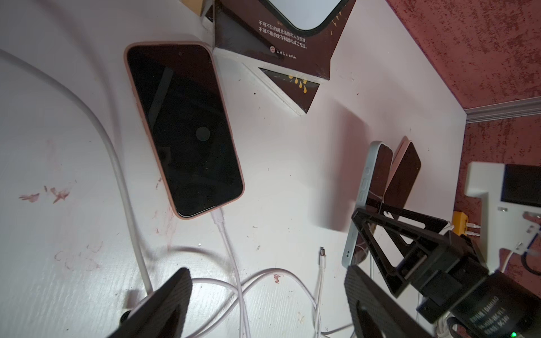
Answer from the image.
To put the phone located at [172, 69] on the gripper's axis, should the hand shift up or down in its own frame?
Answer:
up
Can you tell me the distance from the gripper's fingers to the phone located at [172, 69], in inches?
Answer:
6.9 inches
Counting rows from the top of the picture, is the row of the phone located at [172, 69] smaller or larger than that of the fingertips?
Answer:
smaller
